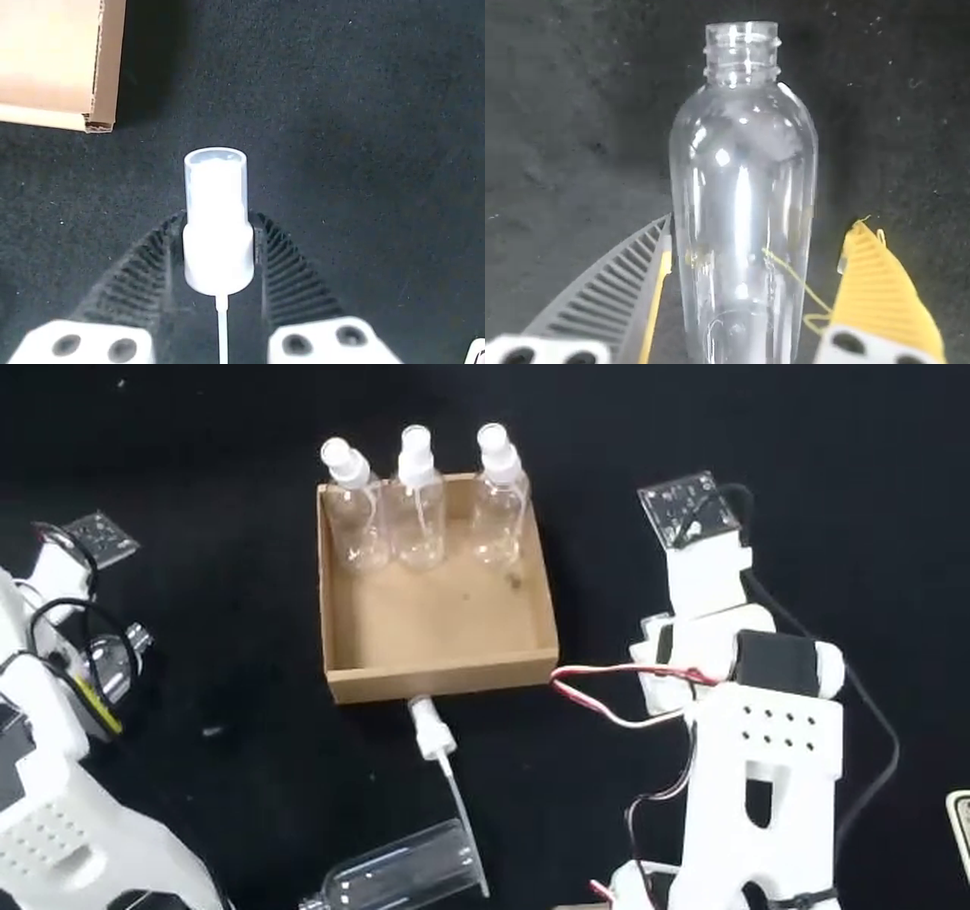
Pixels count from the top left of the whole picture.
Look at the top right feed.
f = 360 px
**Question:** Distance of the point at column 619, row 225 from the lens in metres?
**Answer:** It's roughly 0.14 meters from the lens.

**Question:** How much distance separates the camera from the point at column 676, row 286 in metres?
**Answer:** Around 0.15 meters.

**Question:** Distance of the point at column 937, row 133 from the lens in metres?
**Answer:** It's about 0.12 meters away.

**Question:** Depth to the point at column 525, row 191, please. Measure in metres.
**Answer:** Depth: 0.13 meters.

**Question:** How far is the point at column 492, row 88 from where the picture was taken in metres?
**Answer:** That's 0.12 meters.

**Question:** please estimate depth for the point at column 855, row 88
Measure in metres.
**Answer:** Looks like 0.12 meters.

**Question:** Is the point at column 558, row 214 in excess of 0.06 meters from the lens?
**Answer:** Yes

